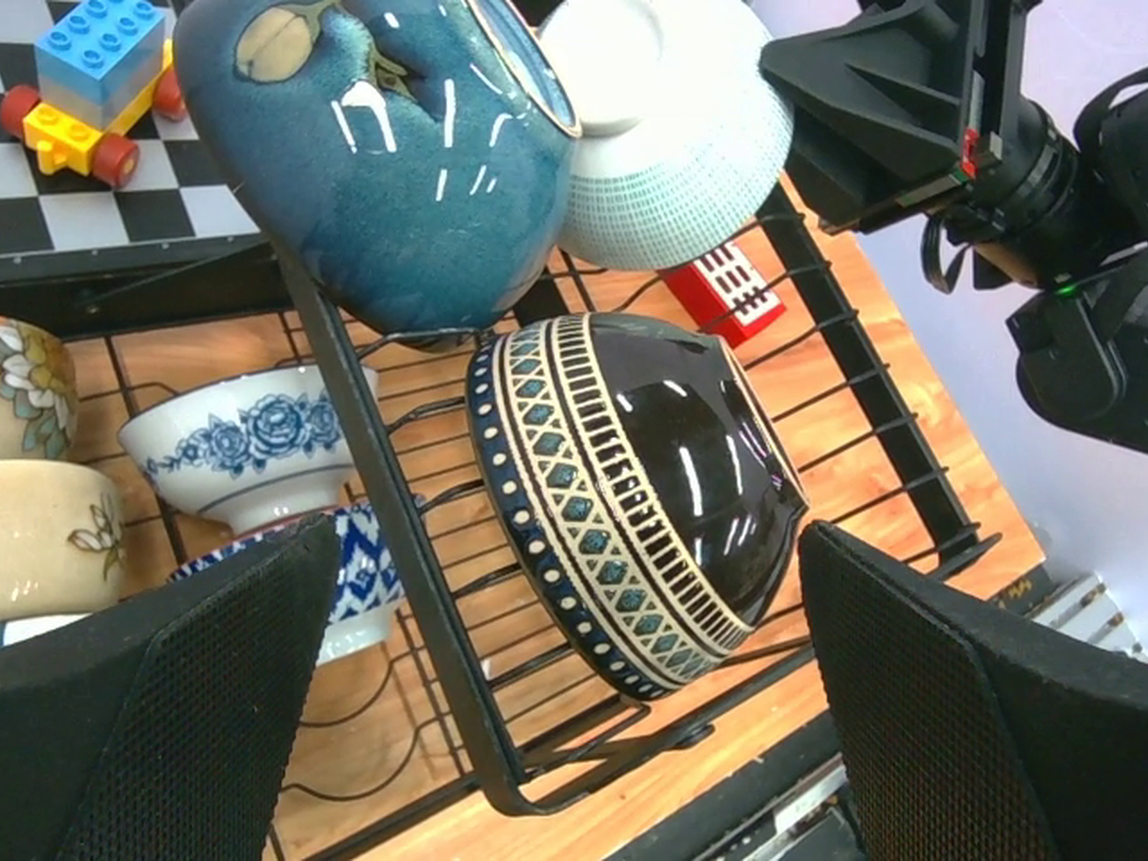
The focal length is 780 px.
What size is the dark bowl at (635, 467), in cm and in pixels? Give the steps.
True size ≈ 9.6 cm
Edge pixels: (558, 318), (726, 655)
Size in the image = √((726 - 558)² + (655 - 318)²) = 377 px
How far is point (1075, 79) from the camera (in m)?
0.655
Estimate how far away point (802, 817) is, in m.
0.488
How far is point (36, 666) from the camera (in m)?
0.076
